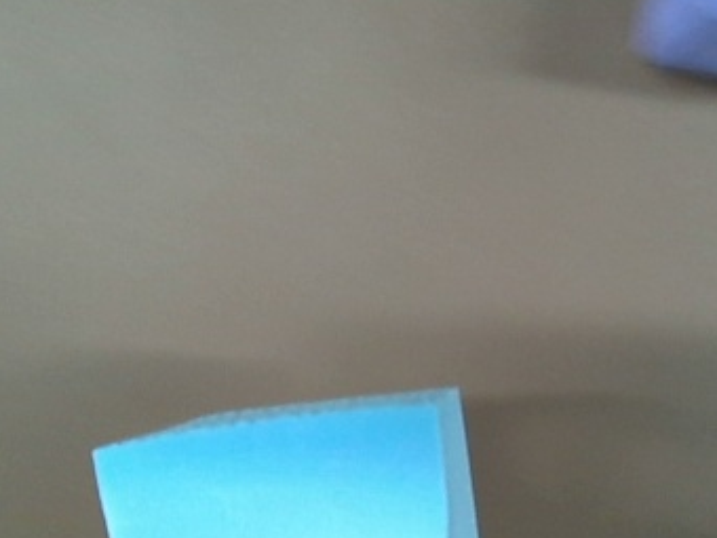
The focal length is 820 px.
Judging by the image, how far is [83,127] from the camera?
26.8cm

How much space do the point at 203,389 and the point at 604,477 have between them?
5.40 inches

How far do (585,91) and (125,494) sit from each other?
0.19 meters

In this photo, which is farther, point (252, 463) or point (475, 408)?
point (475, 408)

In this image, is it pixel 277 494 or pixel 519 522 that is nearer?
pixel 277 494

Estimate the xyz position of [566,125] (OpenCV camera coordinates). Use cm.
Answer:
(6.5, -4.4, 25.9)

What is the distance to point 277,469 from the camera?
0.13m

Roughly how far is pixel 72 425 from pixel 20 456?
0.02 m

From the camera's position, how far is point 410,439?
0.13 meters

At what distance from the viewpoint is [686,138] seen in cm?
25.7

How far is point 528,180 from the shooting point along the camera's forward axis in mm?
261

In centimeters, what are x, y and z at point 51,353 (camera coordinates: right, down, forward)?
(-10.3, 2.9, 27.4)

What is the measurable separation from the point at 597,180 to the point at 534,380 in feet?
0.22

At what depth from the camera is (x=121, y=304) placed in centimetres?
27.1

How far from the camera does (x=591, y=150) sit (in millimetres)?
259

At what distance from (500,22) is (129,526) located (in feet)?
0.62

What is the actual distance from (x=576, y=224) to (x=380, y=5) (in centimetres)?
9.1

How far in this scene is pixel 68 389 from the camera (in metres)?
0.27

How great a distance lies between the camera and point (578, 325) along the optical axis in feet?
0.86

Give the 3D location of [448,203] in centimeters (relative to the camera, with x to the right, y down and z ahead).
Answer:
(2.9, -2.0, 26.3)
